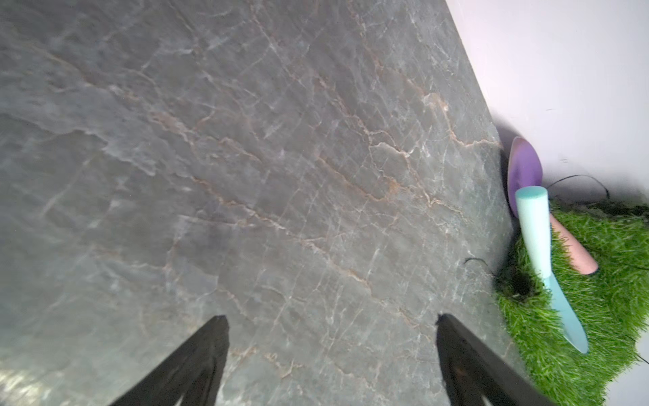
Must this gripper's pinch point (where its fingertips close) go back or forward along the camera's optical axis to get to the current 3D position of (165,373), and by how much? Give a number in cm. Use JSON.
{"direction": "back", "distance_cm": 3.1}

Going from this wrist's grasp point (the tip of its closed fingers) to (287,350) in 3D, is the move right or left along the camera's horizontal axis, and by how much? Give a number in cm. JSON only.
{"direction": "left", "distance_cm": 2.3}

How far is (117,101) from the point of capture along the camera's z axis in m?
0.098

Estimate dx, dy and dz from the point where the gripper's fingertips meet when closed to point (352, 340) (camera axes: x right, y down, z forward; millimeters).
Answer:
(19, 42, 65)

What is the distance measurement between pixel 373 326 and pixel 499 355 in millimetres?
211

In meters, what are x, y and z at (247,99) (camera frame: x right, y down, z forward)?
(-0.042, -0.051, 0.123)

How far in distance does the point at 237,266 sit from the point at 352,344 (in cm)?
9.8

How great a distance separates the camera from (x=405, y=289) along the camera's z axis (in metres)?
0.185

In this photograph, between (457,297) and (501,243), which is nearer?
(457,297)

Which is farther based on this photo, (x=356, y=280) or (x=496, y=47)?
(x=496, y=47)

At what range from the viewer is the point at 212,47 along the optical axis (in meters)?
0.115

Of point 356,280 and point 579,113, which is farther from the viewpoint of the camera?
point 579,113

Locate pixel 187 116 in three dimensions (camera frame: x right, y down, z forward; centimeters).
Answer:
(-6.7, -3.8, 11.0)

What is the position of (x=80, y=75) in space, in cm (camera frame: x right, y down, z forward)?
(-10.0, -4.8, 9.2)

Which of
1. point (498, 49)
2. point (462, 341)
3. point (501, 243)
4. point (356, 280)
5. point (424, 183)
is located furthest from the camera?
point (501, 243)

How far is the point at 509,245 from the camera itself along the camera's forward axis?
26.8 cm

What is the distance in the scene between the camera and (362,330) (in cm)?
16.4

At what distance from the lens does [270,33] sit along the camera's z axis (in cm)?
12.9

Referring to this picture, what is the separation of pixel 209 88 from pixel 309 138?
58 millimetres

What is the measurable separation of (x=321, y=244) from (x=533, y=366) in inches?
12.09

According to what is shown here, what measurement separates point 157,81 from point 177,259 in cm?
7.8

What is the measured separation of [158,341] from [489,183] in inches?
11.79

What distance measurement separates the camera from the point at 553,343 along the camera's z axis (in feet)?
0.779

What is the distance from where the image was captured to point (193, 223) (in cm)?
11.2

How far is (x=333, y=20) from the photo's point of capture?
0.149 metres

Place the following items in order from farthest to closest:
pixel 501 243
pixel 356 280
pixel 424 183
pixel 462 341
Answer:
pixel 501 243, pixel 424 183, pixel 356 280, pixel 462 341

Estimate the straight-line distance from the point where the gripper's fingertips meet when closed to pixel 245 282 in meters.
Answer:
0.053
